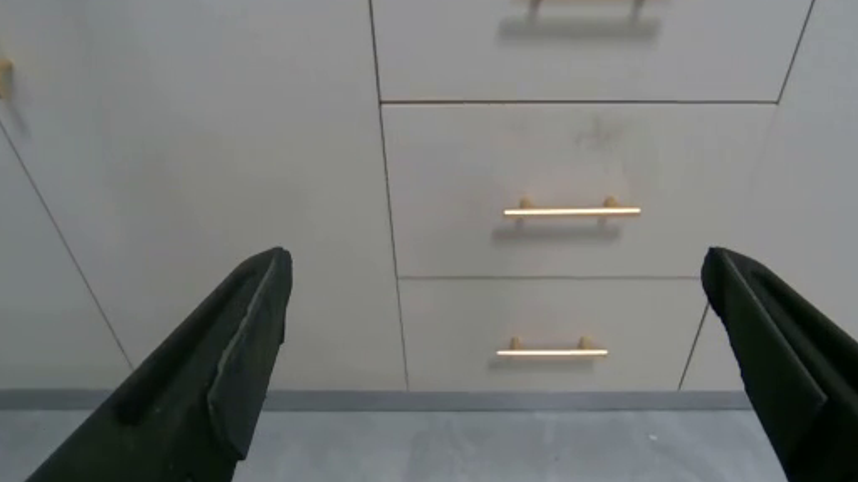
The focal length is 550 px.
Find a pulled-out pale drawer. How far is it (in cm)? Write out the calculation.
Pixel: (636, 317)
Opposite edges: (405, 335), (694, 335)
Size in pixels = 694 - 405 = 289 px
Actual size ~ 38.8 cm
Depth = focal length * actual size / size in pixels = 550 * 38.8 / 289 = 73.8 cm
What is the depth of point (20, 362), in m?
0.823
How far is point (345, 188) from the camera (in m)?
0.615
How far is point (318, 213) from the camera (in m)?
0.637
